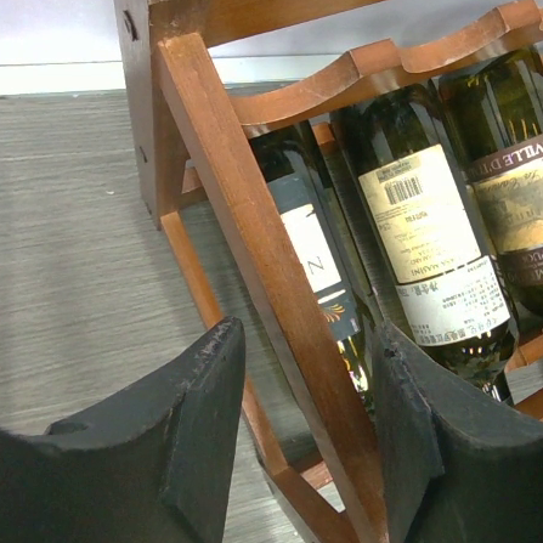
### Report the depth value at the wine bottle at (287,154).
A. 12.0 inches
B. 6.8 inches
A. 12.0 inches

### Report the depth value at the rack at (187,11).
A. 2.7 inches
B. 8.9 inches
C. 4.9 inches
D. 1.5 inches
C. 4.9 inches

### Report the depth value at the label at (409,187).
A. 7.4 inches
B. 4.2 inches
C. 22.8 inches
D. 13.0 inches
D. 13.0 inches

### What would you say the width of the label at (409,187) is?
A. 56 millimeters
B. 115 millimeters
A. 56 millimeters

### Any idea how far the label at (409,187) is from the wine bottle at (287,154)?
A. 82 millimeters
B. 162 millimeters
A. 82 millimeters

